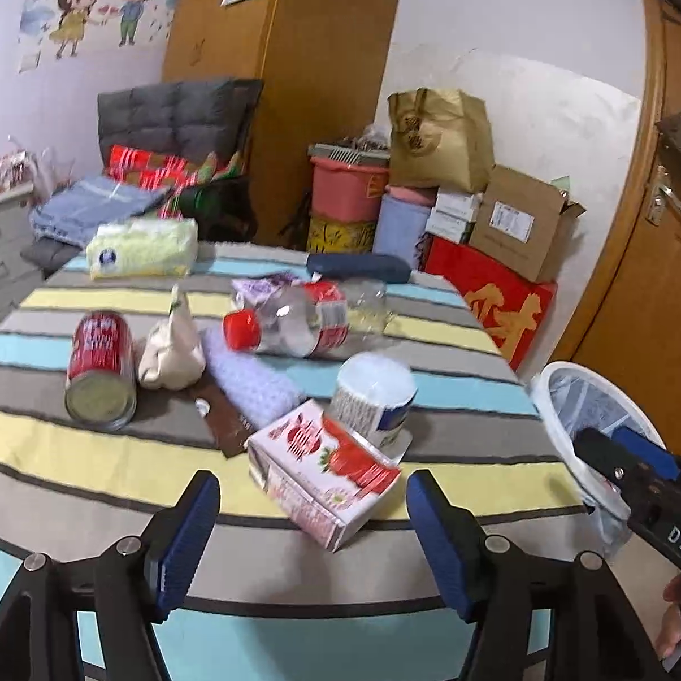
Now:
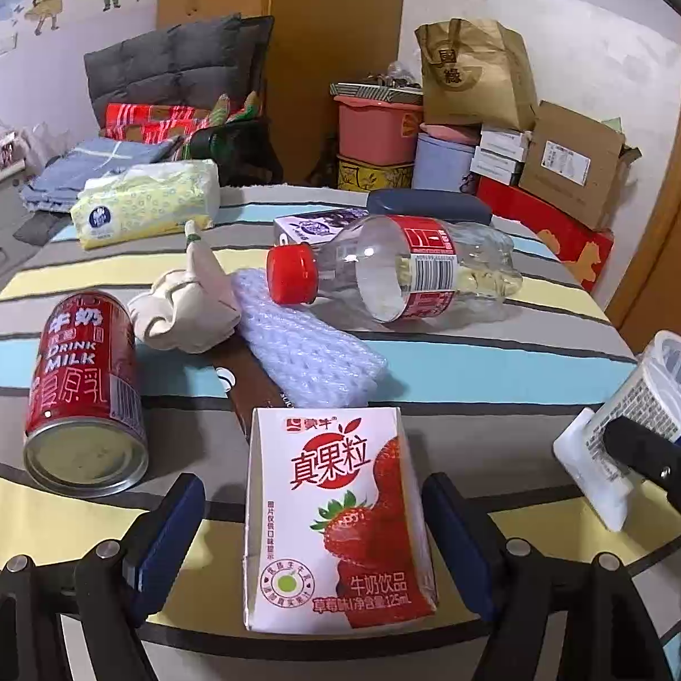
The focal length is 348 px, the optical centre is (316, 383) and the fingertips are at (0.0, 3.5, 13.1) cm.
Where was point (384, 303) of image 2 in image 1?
[301, 341]
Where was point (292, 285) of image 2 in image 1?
[242, 337]
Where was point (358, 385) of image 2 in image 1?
[287, 402]
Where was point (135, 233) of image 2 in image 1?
[133, 272]
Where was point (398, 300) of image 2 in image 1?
[310, 337]
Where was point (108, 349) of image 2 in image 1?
[122, 344]
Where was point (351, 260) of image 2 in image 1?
[278, 314]
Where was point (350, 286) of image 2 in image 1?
[279, 331]
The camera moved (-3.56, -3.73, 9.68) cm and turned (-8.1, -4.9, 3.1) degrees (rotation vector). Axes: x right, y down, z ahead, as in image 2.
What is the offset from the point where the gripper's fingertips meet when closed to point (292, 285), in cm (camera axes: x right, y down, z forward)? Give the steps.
In image 1: (242, 337)
Lens distortion: too large to triangulate
Depth by eye ≈ 15.4 cm
Right of the camera ≈ -1.1 cm
Down from the camera ≈ -4.5 cm
From the fingertips = (right, down, depth) − fingertips = (-1.1, -4.5, 15.4) − (0.0, 3.5, 13.1) = (-1.1, -8.0, 2.3) cm
Between the fingers? no
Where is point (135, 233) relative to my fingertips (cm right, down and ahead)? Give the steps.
In image 1: (133, 272)
Lens distortion: too large to triangulate
Depth by eye ≈ 25.5 cm
Right of the camera ≈ -15.9 cm
Down from the camera ≈ -13.2 cm
From the fingertips = (right, down, depth) − fingertips = (-15.9, -13.2, 25.5) − (0.0, 3.5, 13.1) = (-15.9, -16.7, 12.4) cm
Between the fingers? no
